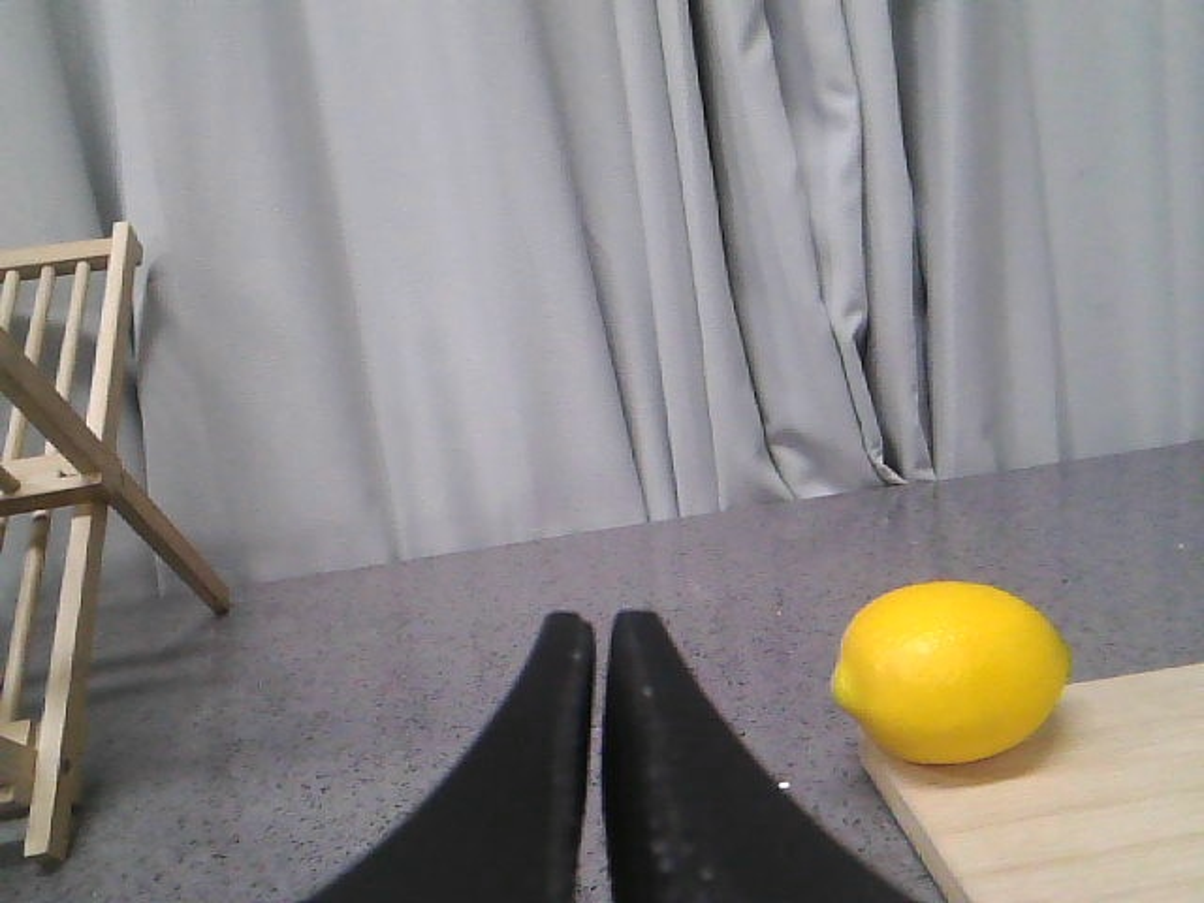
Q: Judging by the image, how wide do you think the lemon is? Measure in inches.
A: 3.4 in
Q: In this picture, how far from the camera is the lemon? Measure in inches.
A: 12.9 in
